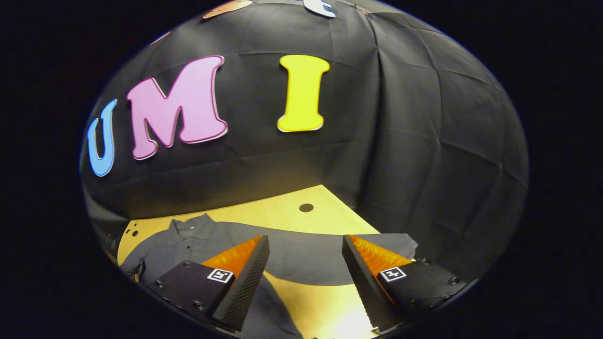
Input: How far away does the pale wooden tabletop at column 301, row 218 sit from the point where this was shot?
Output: 46.4 centimeters
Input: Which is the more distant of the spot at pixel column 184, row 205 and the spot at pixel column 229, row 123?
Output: the spot at pixel column 184, row 205
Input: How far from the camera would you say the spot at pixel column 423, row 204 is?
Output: 49.2 centimeters
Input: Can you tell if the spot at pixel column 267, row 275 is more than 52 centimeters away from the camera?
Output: nope
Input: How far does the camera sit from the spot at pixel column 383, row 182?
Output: 61.6 centimeters
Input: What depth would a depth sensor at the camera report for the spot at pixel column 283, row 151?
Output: 51.1 centimeters
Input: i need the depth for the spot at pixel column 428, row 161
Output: 45.3 centimeters
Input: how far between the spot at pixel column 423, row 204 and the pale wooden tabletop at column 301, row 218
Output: 52.9 centimeters
